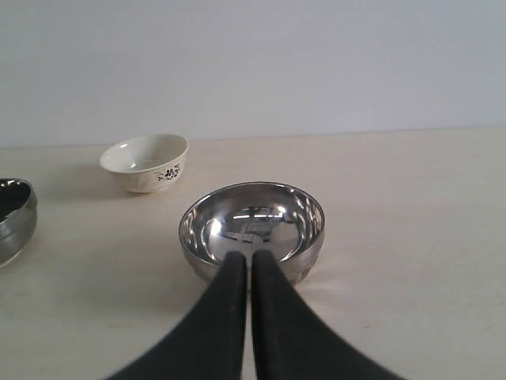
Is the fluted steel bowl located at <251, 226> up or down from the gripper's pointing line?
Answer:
It's down.
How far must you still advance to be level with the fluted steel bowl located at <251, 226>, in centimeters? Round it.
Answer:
26 centimeters ahead.
